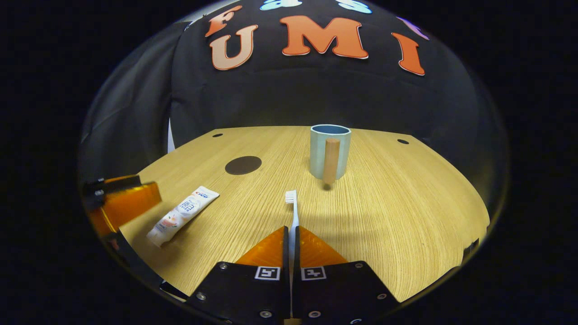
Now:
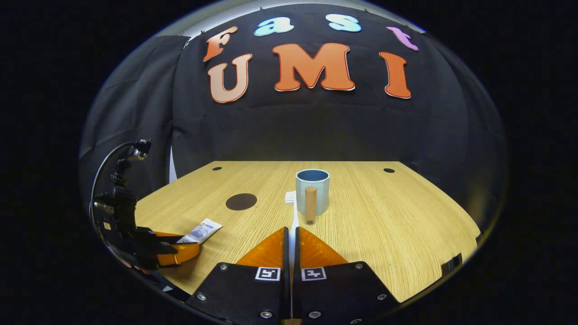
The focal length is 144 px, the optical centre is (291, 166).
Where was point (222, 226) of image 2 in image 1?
[219, 194]
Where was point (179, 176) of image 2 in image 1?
[176, 146]
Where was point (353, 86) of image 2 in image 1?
[366, 56]
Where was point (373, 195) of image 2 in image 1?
[392, 163]
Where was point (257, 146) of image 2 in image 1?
[261, 112]
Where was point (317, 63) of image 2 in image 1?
[328, 32]
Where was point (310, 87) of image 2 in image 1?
[321, 52]
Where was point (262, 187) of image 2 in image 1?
[267, 149]
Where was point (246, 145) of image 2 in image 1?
[250, 111]
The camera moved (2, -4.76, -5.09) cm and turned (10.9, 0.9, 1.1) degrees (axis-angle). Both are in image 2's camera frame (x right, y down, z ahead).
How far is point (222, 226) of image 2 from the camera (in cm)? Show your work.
Match in image 1: (219, 194)
Lens distortion: too large to triangulate
Depth by eye ≈ 26.4 cm
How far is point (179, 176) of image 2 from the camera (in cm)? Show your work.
Match in image 1: (176, 146)
Lens distortion: too large to triangulate
Depth by eye ≈ 72.6 cm
